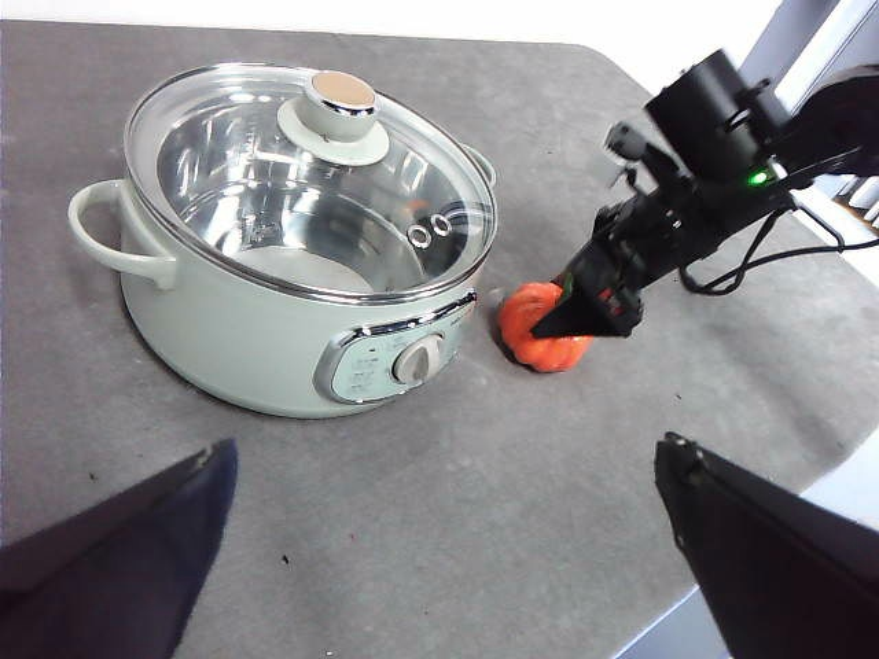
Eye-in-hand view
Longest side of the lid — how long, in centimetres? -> 23.9
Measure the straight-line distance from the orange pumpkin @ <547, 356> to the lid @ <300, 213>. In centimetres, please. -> 24.2
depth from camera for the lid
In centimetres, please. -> 52.3
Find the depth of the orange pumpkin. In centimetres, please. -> 53.6
